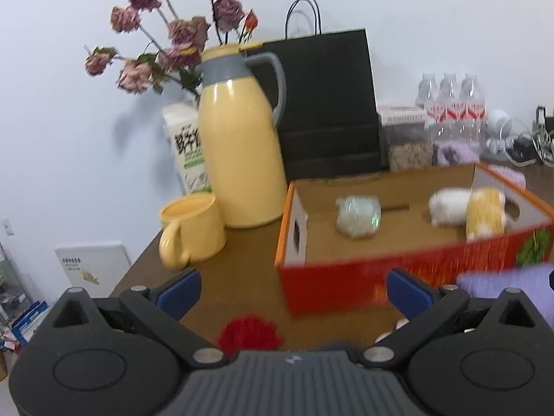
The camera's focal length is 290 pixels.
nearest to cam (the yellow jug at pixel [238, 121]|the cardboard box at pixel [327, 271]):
the cardboard box
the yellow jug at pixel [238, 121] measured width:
133 mm
